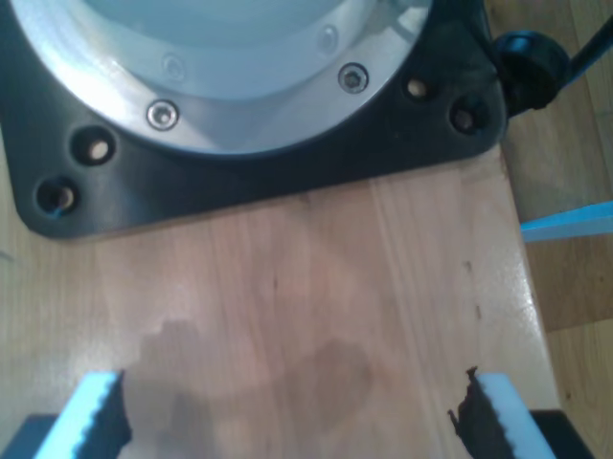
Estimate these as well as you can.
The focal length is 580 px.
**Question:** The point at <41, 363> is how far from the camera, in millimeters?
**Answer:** 170

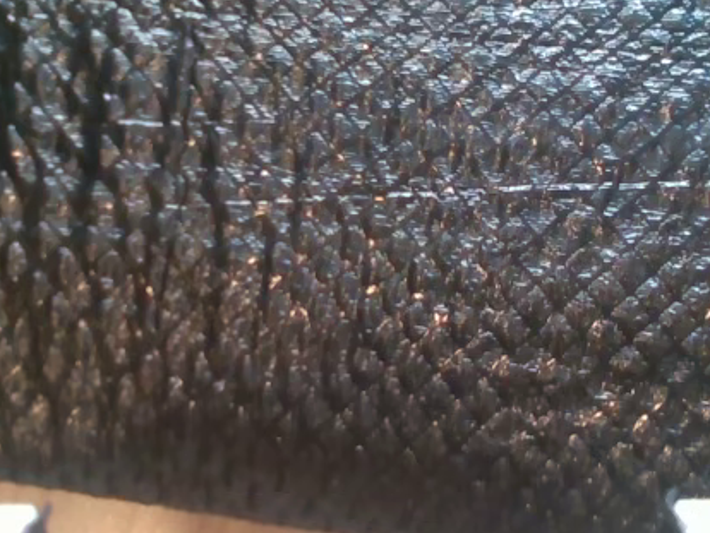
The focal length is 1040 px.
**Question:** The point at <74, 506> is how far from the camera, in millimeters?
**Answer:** 348

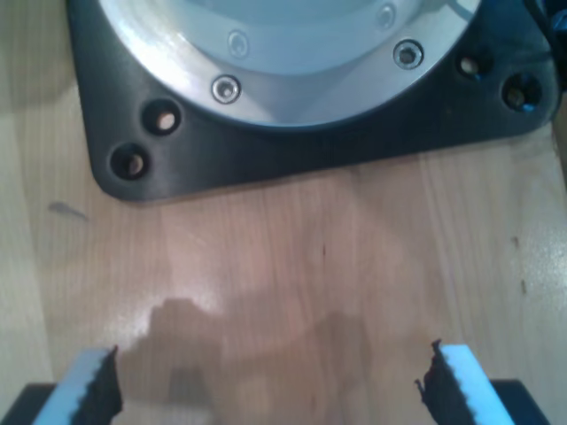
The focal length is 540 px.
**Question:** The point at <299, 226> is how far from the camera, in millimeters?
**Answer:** 172

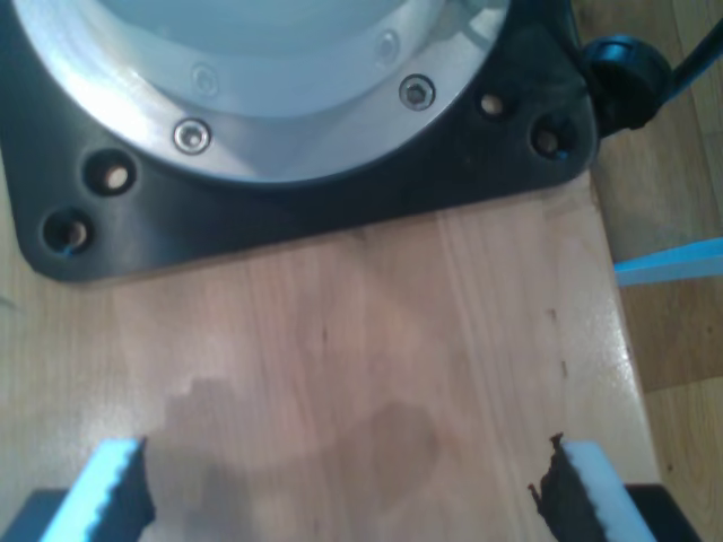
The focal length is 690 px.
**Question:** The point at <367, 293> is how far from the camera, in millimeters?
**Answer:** 177

